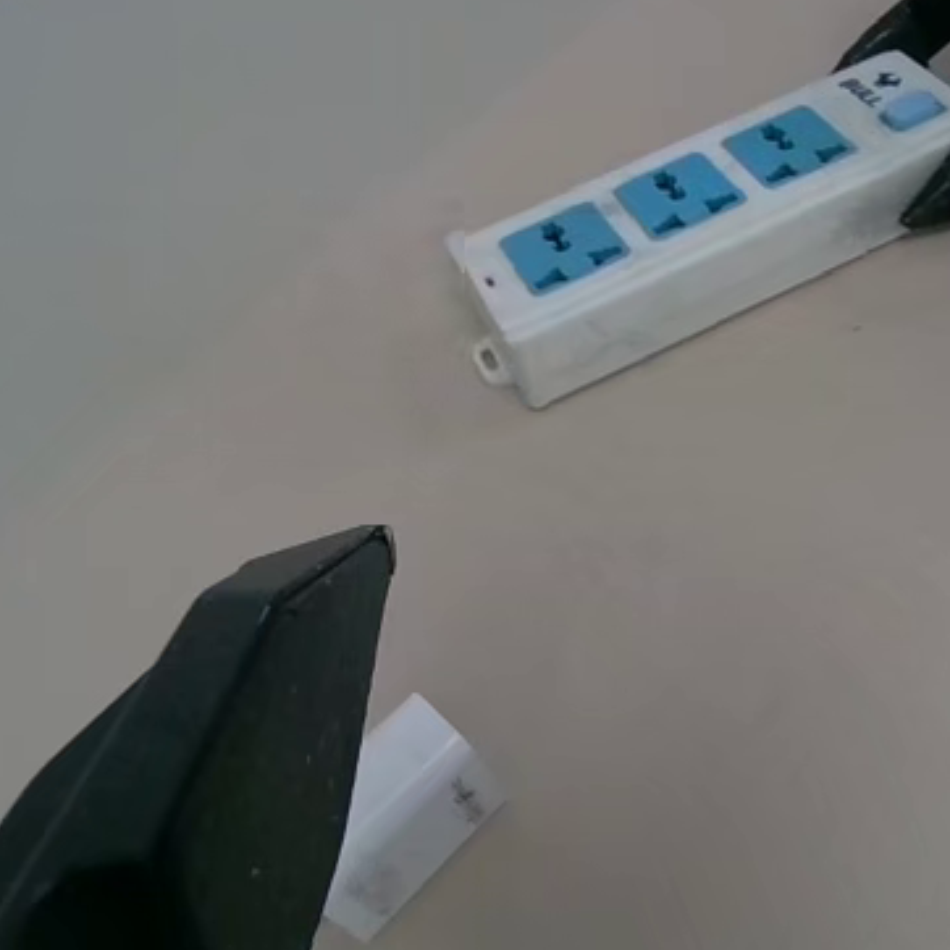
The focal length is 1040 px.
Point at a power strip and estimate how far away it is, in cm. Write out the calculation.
Pixel: (728, 219)
Edges: (688, 142), (756, 304)
Size in pixels = sqrt((756 - 688)**2 + (304 - 142)**2) = 176 px
Physical size ~ 5.7 cm
Distance from the camera = focal length * physical size / size in pixels = 1040 * 5.7 / 176 = 33.7 cm
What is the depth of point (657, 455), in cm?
30.5
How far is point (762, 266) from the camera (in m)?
0.31
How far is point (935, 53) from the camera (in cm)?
35.9
